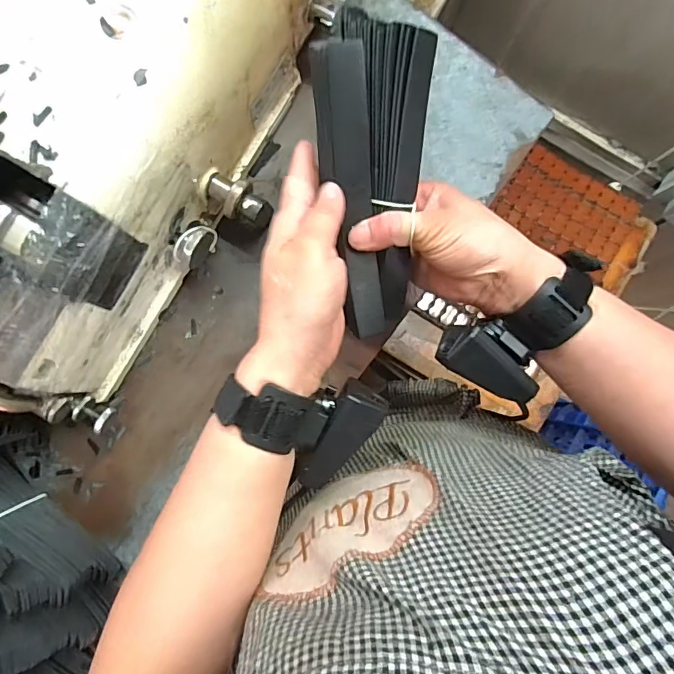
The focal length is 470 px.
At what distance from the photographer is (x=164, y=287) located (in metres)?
0.411

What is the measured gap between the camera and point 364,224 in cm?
29.9

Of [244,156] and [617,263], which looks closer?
[244,156]

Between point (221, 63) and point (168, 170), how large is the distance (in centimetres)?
8.3

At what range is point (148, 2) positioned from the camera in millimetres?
304

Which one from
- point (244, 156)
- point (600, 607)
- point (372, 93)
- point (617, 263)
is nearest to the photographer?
point (600, 607)

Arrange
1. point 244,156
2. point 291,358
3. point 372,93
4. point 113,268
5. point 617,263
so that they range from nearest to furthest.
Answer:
point 291,358 → point 372,93 → point 113,268 → point 244,156 → point 617,263

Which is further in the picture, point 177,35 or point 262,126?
point 262,126

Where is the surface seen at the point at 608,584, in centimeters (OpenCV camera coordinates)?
(9.5, 8.8, 17.0)

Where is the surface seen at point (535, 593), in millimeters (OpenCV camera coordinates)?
(73, 96, 177)

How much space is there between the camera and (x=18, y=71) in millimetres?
293

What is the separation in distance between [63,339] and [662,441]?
389mm

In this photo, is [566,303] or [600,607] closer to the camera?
[600,607]

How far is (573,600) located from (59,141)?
364mm

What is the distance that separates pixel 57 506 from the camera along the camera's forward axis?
0.385m

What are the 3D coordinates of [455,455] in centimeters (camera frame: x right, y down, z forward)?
(7.6, 7.9, 31.1)

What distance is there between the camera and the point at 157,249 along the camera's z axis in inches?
14.38

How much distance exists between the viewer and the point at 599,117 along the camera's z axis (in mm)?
699

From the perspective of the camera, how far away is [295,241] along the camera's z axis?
256 millimetres

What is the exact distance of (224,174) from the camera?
41.2 centimetres

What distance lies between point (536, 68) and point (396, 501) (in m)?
0.671

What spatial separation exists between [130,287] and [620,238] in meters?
0.601

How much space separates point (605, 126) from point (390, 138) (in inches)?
22.52
